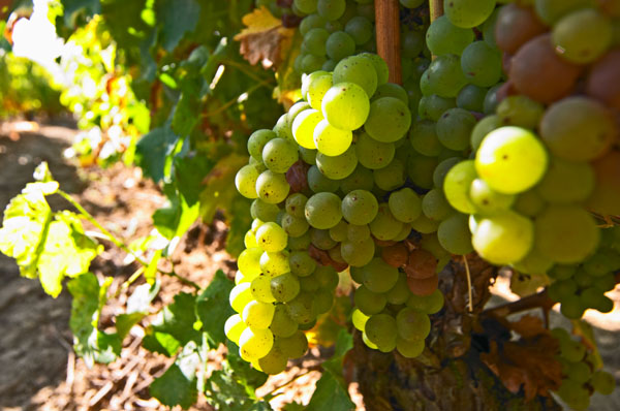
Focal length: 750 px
Input: Work out how far the yellowing leaf at (264, 38) is from the camera's viewpoint.
Options: 324 mm | 573 mm | 1014 mm
Output: 324 mm
Input: Is the green leaf at (215, 308) farther from the camera than the green grape at (578, 129), or is it the other way around?
Options: the green grape | the green leaf
Output: the green leaf
Input: Tell me how far into the scene the surface at (361, 175) sits, measured from the camera.
Options: 113 mm | 59 mm | 31 mm | 214 mm
Output: 214 mm
Input: Give the 3D distance separating the surface at (361, 175) and the green grape at (578, 129).
Options: 49 mm | 73 mm | 33 mm | 23 mm
Output: 73 mm
Input: Tell me: the surface at (499, 184) or the surface at (508, 352), which is nearer the camera?
Options: the surface at (499, 184) | the surface at (508, 352)
Output: the surface at (499, 184)
